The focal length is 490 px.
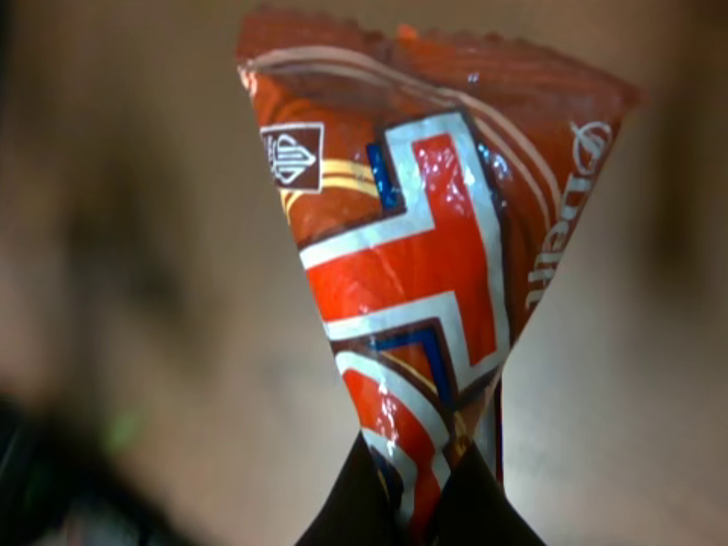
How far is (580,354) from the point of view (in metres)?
0.221

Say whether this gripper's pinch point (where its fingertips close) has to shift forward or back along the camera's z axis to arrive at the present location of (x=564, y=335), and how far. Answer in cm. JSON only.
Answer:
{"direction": "forward", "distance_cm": 12.8}

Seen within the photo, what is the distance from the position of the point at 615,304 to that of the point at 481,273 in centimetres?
17.6

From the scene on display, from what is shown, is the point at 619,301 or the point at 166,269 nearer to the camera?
the point at 619,301

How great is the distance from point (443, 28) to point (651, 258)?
13.6 centimetres

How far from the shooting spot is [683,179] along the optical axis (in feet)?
0.619

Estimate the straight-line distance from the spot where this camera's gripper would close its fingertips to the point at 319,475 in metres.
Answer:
0.230

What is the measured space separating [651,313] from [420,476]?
0.182 m

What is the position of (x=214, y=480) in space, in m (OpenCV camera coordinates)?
(-0.101, 0.141, 0.344)

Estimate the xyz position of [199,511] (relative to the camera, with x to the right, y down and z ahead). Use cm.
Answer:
(-11.6, 16.9, 35.7)

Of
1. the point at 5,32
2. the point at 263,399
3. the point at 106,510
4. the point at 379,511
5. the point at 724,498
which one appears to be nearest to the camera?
the point at 379,511

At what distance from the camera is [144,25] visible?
0.289 meters

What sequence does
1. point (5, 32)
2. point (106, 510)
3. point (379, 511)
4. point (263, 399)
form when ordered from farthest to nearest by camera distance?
point (106, 510), point (5, 32), point (263, 399), point (379, 511)

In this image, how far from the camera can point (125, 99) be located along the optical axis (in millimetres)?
306

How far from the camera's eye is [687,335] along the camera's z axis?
0.654 feet

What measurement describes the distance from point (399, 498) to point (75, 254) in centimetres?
35.8

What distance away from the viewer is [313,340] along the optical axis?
11.20 inches

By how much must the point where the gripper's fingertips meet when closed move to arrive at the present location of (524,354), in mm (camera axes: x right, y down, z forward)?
(70, 5, 138)

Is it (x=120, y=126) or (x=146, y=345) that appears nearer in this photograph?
(x=120, y=126)

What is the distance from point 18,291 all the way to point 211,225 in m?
0.200

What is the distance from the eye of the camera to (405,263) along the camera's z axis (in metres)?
0.063

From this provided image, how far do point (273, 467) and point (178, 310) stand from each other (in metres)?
0.118

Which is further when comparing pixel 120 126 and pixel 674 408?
pixel 120 126

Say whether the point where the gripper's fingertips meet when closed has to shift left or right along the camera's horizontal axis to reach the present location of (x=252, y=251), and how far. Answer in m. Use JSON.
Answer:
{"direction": "left", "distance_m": 0.071}

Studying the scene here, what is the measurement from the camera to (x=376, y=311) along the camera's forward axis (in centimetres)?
6.4

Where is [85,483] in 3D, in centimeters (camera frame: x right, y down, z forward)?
(-21.6, 16.4, 39.9)

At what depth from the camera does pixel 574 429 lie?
22.9 centimetres
